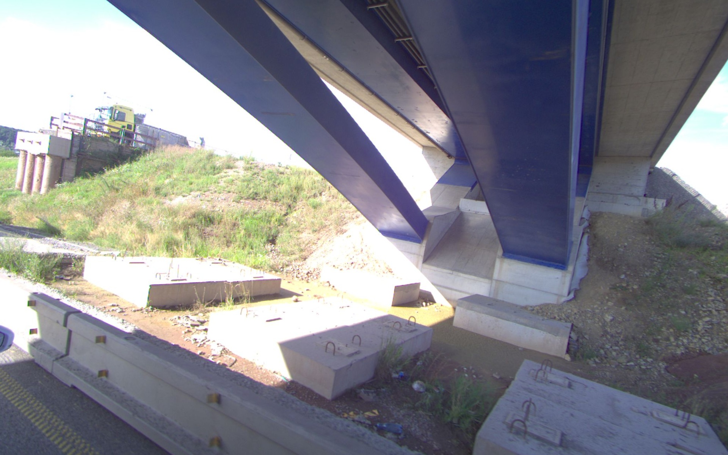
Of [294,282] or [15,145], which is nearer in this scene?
[294,282]

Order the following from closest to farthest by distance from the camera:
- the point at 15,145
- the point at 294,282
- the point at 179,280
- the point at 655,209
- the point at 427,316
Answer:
the point at 179,280 < the point at 427,316 < the point at 294,282 < the point at 655,209 < the point at 15,145

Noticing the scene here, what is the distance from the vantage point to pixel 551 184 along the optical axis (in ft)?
26.0

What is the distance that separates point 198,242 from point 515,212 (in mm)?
11867

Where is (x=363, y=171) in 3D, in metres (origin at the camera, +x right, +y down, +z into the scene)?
(-0.08, -1.79, 10.57)

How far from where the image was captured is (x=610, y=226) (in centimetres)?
1525

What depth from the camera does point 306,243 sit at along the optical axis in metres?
17.0

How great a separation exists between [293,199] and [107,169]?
15.9 meters

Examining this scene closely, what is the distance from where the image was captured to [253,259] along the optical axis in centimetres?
1422

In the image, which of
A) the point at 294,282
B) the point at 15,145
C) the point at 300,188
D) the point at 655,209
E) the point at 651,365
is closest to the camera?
the point at 651,365

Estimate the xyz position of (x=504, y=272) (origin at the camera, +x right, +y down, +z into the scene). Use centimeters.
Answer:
(486, 115, 1313)

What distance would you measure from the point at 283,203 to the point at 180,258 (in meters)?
9.87

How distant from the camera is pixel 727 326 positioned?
10.1m

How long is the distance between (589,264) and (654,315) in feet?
9.00

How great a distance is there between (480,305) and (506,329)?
924 millimetres

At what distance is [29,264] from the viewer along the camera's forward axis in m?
7.78

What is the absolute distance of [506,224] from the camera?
10.9 m

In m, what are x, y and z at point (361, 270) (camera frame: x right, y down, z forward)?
(-0.16, 1.19, 14.04)

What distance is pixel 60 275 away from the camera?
29.0ft

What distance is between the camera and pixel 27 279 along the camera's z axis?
7394mm

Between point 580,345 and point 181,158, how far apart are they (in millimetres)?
25482

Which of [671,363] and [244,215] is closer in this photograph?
[671,363]

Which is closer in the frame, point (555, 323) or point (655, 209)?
point (555, 323)
